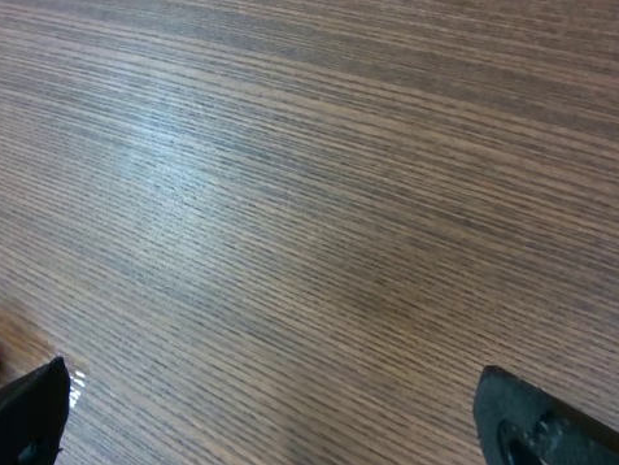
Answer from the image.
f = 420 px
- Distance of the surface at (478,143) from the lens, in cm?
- 14.2 centimeters
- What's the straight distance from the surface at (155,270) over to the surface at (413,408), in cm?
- 10.5 centimeters
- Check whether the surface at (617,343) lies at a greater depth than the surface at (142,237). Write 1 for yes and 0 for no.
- 0
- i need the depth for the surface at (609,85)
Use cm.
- 13.6 centimeters
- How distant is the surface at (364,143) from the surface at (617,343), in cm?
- 9.5 centimeters
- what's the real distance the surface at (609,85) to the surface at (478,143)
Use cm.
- 4.0 centimeters
